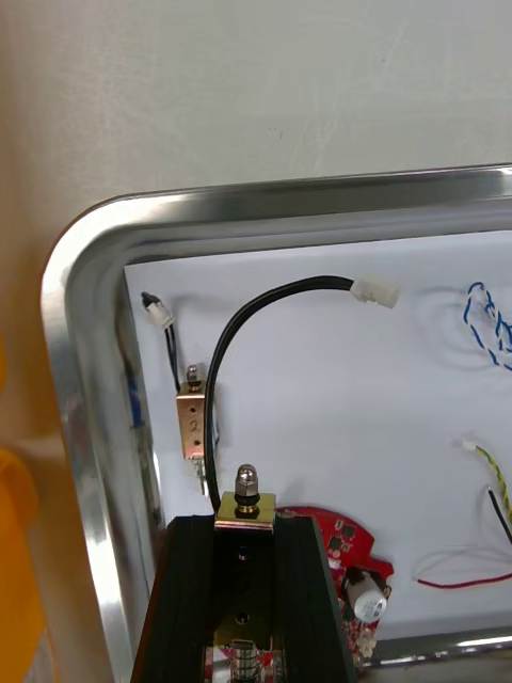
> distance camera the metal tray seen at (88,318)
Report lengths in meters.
0.156m.
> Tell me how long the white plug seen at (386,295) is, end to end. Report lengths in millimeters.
21mm.
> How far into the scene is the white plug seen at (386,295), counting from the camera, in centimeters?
18.2cm.
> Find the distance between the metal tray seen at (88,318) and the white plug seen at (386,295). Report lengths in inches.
4.8in.
